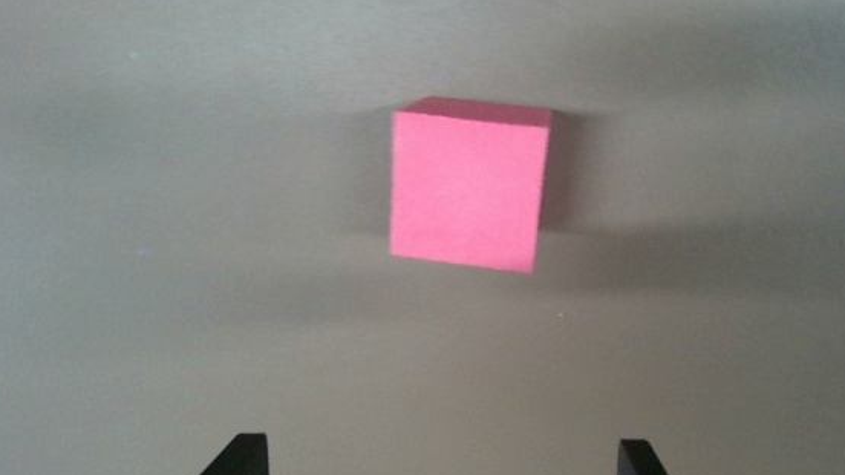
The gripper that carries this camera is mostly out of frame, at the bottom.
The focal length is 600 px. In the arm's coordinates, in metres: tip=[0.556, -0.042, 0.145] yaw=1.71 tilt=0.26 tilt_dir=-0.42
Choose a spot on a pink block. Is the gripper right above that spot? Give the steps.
Pink block: pixel (467, 161)
Going straight down, the gripper lands at: (501, 277)
Offset right in the picture ≈ -0.006 m
Offset up in the picture ≈ 0.071 m
Picture right, in the arm's axes = (cos(yaw), sin(yaw)) = (cos(1.71), sin(1.71)) = (-0.139, 0.990)
Picture up, in the arm's axes = (-sin(yaw), cos(yaw)) = (-0.990, -0.139)
Move = offset right × picture right + offset up × picture up = -0.006 × (-0.139, 0.990) + 0.071 × (-0.990, -0.139) = (-0.069, -0.016) m
Target = tip + move = (0.556, -0.042) + (-0.069, -0.016) = (0.487, -0.058) m
Length of the move = √((-0.069)² + (-0.016)²) = 0.071 m
Lined up (within 0.02 m)? 0.071 ≥ 0.02, so no
